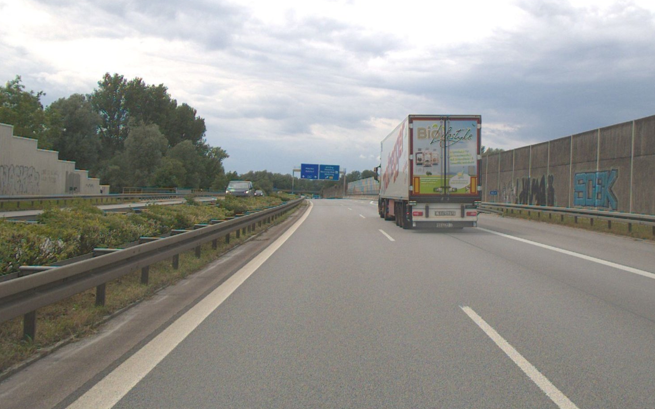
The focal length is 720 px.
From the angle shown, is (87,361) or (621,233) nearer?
(87,361)

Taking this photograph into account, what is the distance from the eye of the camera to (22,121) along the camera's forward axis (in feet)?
196

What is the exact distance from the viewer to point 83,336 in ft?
25.0

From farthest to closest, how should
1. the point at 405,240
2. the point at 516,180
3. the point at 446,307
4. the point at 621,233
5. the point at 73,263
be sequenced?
1. the point at 516,180
2. the point at 621,233
3. the point at 405,240
4. the point at 446,307
5. the point at 73,263

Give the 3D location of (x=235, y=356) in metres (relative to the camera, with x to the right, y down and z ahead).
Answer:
(-0.83, 1.32, 6.65)

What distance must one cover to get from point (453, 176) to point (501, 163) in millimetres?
29025

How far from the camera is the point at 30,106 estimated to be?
2400 inches

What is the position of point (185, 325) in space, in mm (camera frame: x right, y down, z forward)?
(-1595, 1305, 8249)

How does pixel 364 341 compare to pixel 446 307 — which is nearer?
pixel 364 341

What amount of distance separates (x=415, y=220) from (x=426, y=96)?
192 inches

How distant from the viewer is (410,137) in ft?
80.2

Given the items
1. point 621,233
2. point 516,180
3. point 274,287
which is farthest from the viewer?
point 516,180

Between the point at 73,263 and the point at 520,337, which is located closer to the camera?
the point at 520,337

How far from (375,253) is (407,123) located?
31.7ft

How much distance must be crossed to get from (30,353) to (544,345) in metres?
4.79

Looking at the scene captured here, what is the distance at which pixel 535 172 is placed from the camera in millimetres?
43311

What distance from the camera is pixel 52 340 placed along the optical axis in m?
7.14

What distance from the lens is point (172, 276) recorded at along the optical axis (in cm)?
1188

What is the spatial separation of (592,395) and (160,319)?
515 cm

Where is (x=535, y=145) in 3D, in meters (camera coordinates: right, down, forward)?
(12.68, -3.44, 43.35)

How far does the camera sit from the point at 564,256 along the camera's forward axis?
52.8 ft

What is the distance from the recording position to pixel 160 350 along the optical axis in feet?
22.9

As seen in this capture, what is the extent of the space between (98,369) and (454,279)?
23.0 ft
